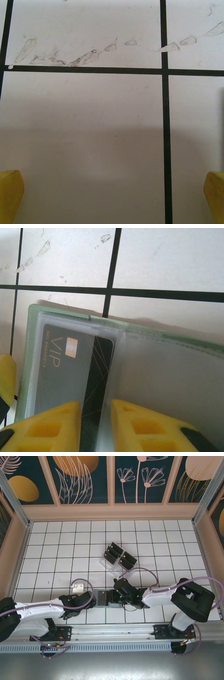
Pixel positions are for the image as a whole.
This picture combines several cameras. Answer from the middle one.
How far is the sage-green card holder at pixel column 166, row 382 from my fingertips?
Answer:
approx. 3.7 centimeters
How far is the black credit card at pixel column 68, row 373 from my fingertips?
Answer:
approx. 3.3 centimeters
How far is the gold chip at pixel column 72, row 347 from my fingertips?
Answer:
approx. 4.0 centimeters
